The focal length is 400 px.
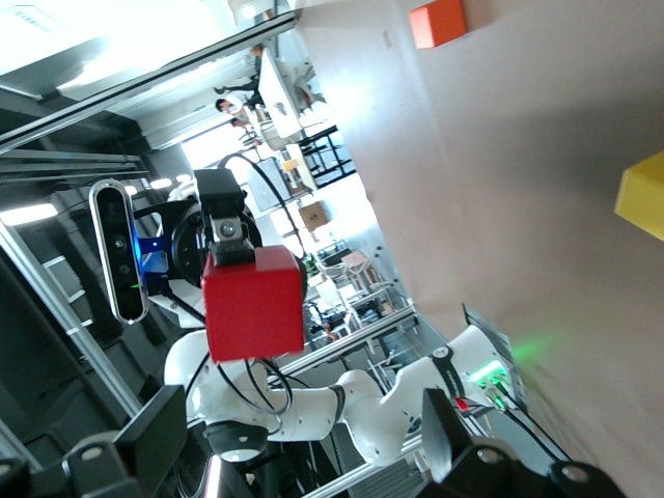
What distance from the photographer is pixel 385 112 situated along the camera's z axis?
3.045 ft

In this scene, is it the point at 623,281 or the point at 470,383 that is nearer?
the point at 623,281

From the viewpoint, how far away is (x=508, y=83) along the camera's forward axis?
1.598ft

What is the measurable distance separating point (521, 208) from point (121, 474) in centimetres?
59.4

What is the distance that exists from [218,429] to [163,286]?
41.1 centimetres

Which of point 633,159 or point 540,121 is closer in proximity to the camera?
point 633,159

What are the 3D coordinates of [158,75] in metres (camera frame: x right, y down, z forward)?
(-0.709, -0.705, 1.602)

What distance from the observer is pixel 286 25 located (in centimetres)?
159.0

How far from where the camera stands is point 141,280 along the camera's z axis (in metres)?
0.29

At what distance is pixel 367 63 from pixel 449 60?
1.165ft

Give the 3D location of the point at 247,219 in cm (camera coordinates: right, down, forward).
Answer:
(-6.5, -2.3, 30.0)

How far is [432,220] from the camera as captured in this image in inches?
38.14

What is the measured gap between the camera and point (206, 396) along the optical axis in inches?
24.14

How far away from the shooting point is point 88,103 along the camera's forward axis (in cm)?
156.8

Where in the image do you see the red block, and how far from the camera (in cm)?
(253, 301), 20.5 cm

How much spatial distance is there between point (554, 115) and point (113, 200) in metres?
0.45

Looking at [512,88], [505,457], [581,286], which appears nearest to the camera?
[505,457]

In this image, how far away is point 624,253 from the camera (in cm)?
43.7
